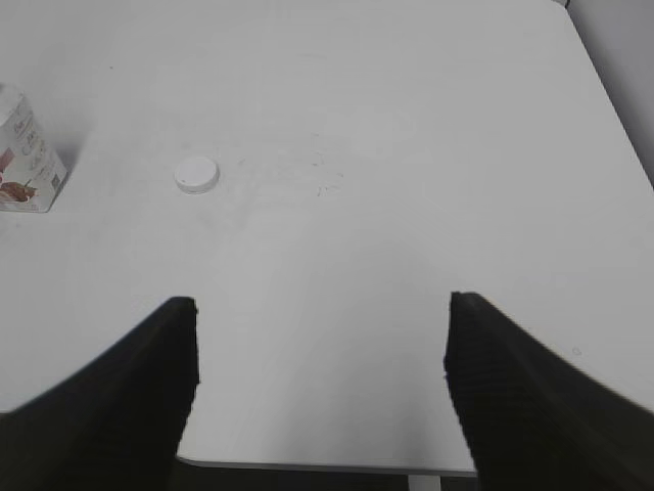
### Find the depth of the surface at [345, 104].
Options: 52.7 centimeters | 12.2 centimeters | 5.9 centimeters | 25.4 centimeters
52.7 centimeters

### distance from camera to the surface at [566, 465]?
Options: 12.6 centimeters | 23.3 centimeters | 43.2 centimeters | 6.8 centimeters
6.8 centimeters

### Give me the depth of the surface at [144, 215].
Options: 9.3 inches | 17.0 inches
17.0 inches

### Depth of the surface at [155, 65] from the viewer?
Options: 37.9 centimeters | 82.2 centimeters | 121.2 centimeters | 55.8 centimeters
55.8 centimeters

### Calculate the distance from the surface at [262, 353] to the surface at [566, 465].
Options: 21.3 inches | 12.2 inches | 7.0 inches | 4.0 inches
12.2 inches

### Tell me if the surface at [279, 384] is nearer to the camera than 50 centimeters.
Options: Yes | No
Yes

